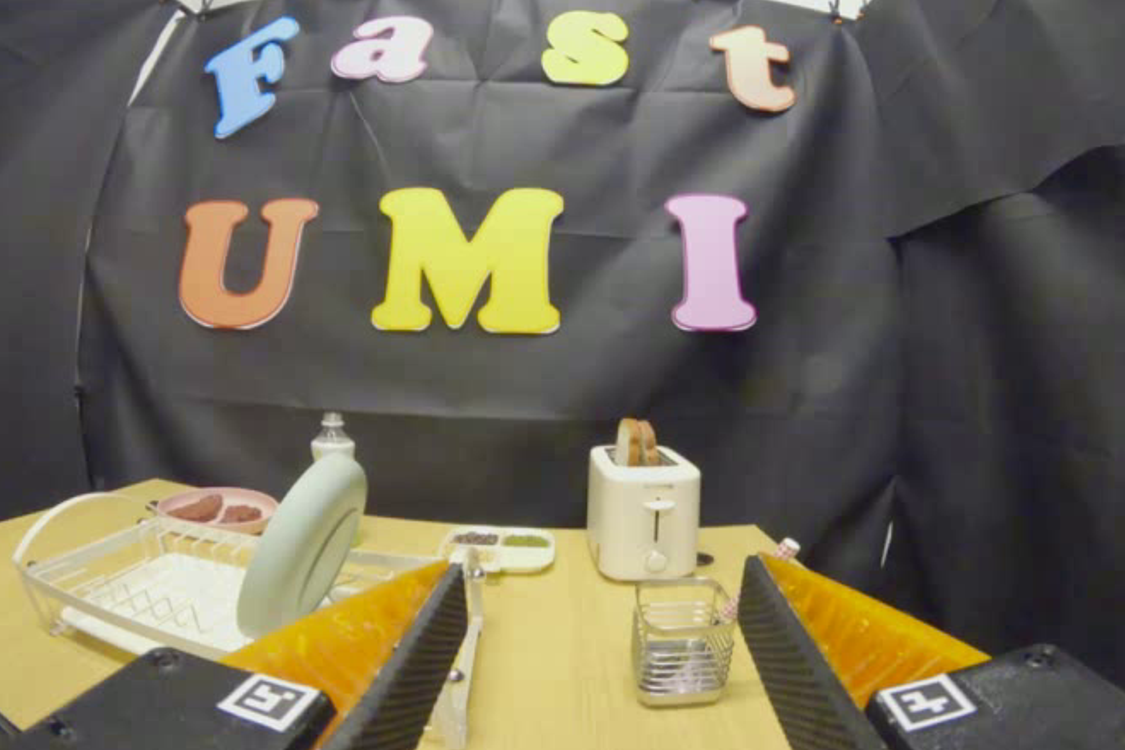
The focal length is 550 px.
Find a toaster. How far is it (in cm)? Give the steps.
Position in the image: (646, 511)
Edges: (588, 513), (699, 513)
Apparent size = 699 - 588 = 111 px
Real size ~ 13.4 cm
Distance from the camera = focal length * real size / apparent size = 550 * 13.4 / 111 = 66.4 cm
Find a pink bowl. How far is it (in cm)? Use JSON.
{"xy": [234, 511], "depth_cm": 66.3}
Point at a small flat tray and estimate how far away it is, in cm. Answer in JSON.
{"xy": [502, 550], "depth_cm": 68.2}
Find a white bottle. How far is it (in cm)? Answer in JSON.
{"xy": [332, 438], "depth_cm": 66.5}
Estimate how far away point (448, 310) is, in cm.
93.8
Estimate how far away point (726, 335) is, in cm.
102.5
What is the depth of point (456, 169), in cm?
94.7
